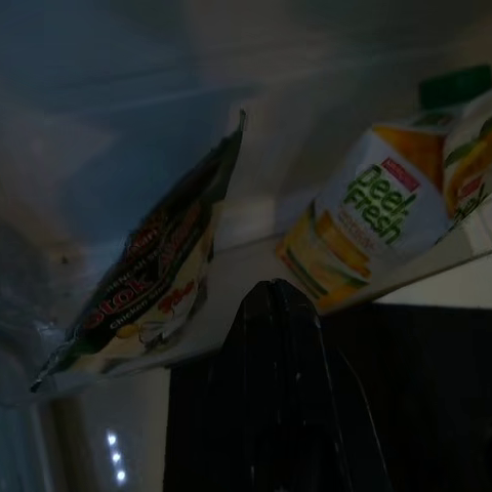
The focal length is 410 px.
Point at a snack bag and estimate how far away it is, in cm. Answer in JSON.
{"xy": [417, 173], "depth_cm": 18.2}
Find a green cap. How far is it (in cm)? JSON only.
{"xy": [456, 87], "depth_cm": 17.6}
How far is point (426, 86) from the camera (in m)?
0.19
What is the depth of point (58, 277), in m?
0.31
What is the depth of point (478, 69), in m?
0.18
